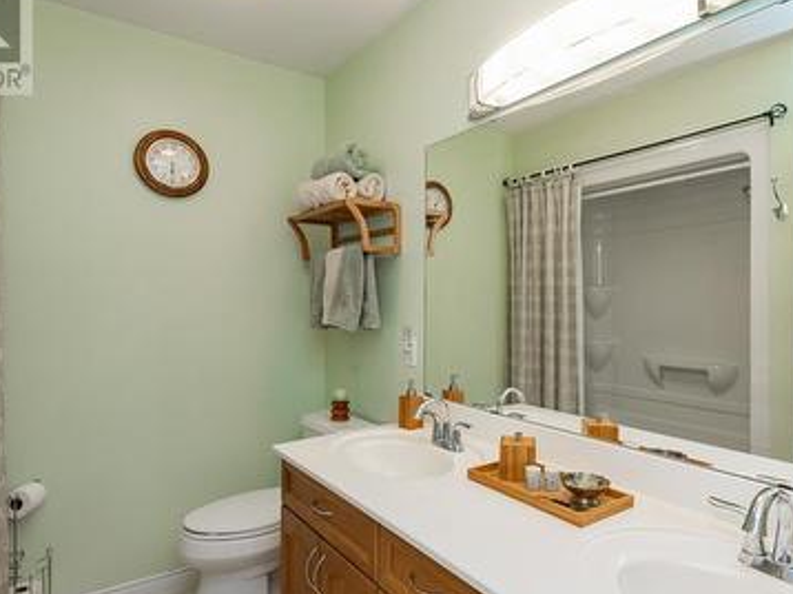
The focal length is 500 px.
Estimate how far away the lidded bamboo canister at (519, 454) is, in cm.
127.1
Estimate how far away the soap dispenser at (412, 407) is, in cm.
183.0
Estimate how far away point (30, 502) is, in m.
1.773
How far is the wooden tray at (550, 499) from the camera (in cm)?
111.0
